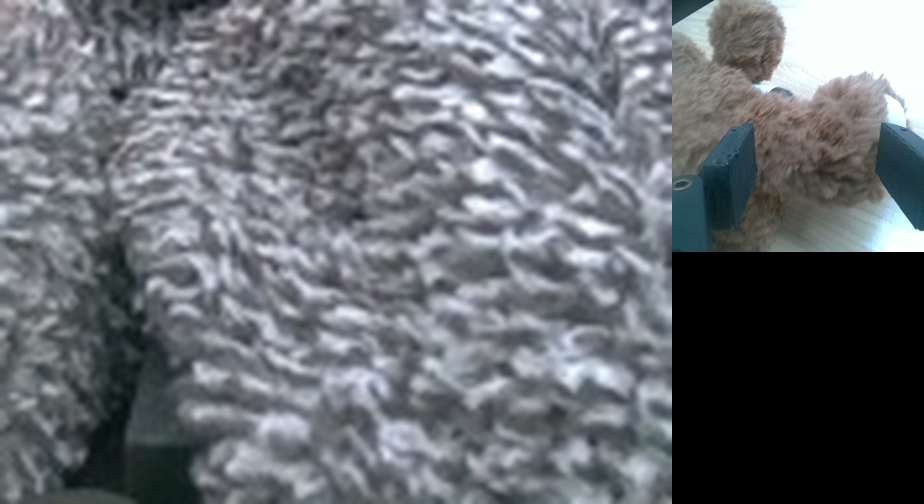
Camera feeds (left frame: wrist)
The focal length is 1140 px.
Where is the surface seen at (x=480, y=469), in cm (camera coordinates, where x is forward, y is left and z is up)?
(7.3, -0.9, -1.4)

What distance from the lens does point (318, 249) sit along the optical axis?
0.274ft

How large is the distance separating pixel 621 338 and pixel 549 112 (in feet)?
0.06

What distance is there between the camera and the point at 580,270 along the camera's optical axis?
7.7 cm

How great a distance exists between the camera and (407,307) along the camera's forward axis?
0.08m

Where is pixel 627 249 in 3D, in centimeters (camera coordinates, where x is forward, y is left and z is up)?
(7.9, -2.0, 0.0)

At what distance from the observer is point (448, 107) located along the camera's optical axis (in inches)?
3.34

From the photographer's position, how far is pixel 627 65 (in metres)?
0.09

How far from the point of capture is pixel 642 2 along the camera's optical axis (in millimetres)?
97

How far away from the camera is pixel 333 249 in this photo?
8.3 centimetres

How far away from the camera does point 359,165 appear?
3.38 inches

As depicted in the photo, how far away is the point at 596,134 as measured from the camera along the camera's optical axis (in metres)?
0.09

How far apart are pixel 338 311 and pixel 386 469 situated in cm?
1.2

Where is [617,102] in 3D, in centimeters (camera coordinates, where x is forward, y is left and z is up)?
(9.0, -2.2, 1.1)

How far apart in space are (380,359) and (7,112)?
0.146 ft

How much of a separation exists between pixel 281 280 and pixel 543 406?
2.1cm

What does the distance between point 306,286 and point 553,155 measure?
20 millimetres

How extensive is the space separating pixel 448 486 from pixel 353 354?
0.037 feet
